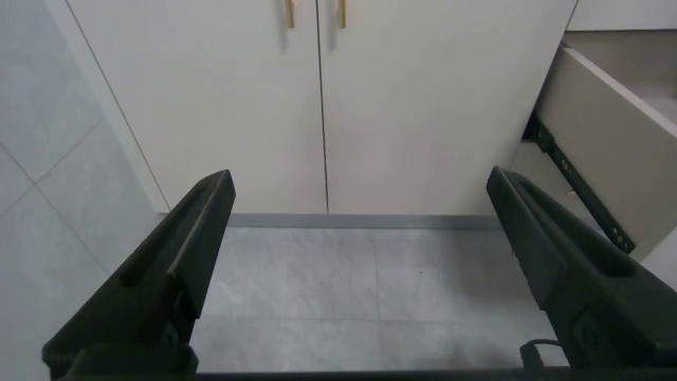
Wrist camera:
Q1. In this picture, how far from the camera is the cupboard doors at <316, 95>?
A1. 654 mm.

Q2. What is the distance between the spot at pixel <52, 188> and the spot at pixel <280, 207>, measured point to point?
A2. 452 mm.

Q3. From the camera's point of view, how much farther is the spot at pixel <52, 188> than the spot at pixel <629, 95>?
A3. 116 mm.

Q4. Range to the spot at pixel <454, 80>?
A4. 628 mm.

Q5. The spot at pixel <280, 207> nearer to the lens than the spot at pixel <462, 336>? Write 1 for yes and 0 for no.
A5. 0

Q6. need distance the spot at pixel <462, 336> to the cupboard doors at <316, 95>
A6. 593 mm.

